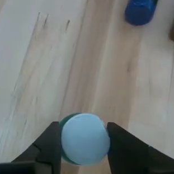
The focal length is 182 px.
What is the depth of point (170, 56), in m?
0.227
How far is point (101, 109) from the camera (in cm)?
20.3
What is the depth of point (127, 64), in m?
0.218
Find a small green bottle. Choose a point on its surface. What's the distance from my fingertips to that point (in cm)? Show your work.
Where the fingertips would meet: pixel (90, 130), depth ≈ 11.0 cm
Small green bottle: pixel (84, 139), depth ≈ 9.4 cm
Forward = object depth − fingertip depth = 9.4 − 11.0 = -1.6 cm
Right of the fingertips ≈ -0.5 cm
Down from the fingertips ≈ 0.2 cm
Distance = √(forward² + right² + down²) = √((-1.6)² + (-0.5)² + 0.2²) = 1.7 cm
